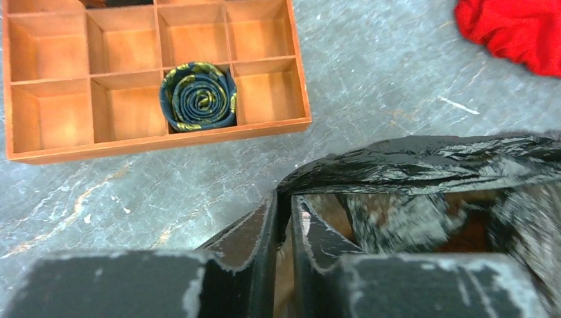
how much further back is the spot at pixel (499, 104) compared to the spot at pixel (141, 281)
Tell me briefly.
Just about 0.424 metres.
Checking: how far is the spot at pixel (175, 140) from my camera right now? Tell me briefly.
About 0.360 metres from the camera.
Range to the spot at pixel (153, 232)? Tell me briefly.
0.380 metres, roughly.
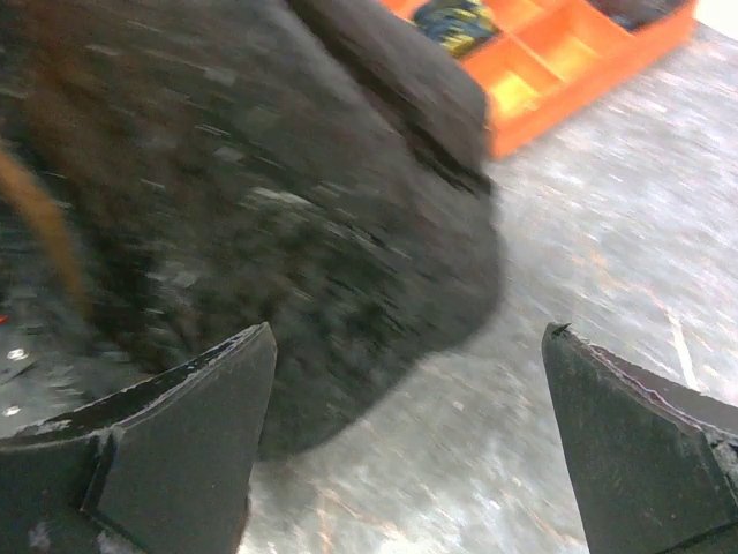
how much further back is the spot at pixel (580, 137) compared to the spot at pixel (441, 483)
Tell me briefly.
Just about 0.095 metres.
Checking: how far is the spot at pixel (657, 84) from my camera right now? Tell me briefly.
About 0.487 metres from the camera.
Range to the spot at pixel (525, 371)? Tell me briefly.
0.404 metres, roughly.
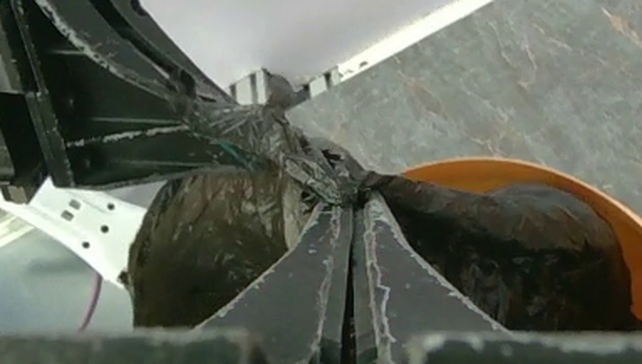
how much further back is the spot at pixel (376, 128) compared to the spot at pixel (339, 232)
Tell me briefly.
Just about 0.618 metres.
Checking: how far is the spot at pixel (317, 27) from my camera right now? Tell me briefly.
About 0.841 metres from the camera.
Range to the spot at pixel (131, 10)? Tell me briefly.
0.283 metres, roughly.
